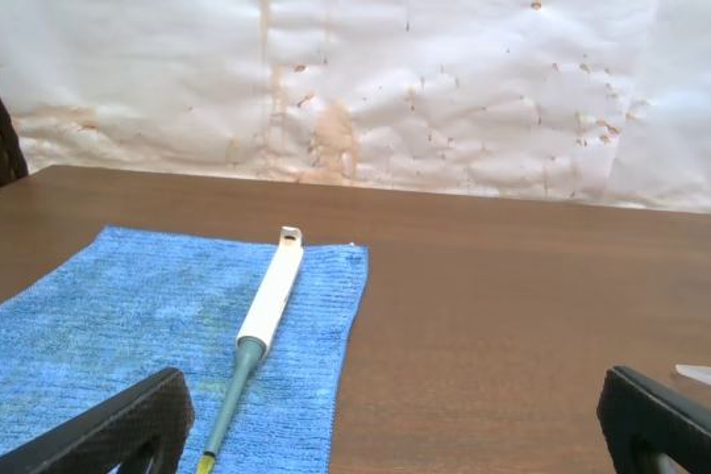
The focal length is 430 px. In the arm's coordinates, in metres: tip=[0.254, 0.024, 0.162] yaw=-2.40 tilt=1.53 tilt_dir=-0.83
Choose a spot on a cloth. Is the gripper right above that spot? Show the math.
Cloth: pixel (134, 311)
Going straight down, the gripper lands: below the image
Offset right in the image ≈ -0.216 m
Offset up in the image ≈ 0.206 m
Image right, in the arm's axes = (cos(yaw), sin(yaw)) = (cos(-2.40), sin(-2.40)) = (-0.737, -0.675)
Image up, in the arm's axes = (-sin(yaw), cos(yaw)) = (0.675, -0.737)
Move = offset right * image right + offset up * image up = -0.216 * (-0.737, -0.675) + 0.206 * (0.675, -0.737) = (0.298, -0.006) m
Target = tip + move = (0.254, 0.024) + (0.298, -0.006) = (0.552, 0.018) m
Distance to move = sqrt(0.298^2 + (-0.006)^2) = 0.298 m
Lined up (within 0.02 m)? 0.298 >= 0.02, so no
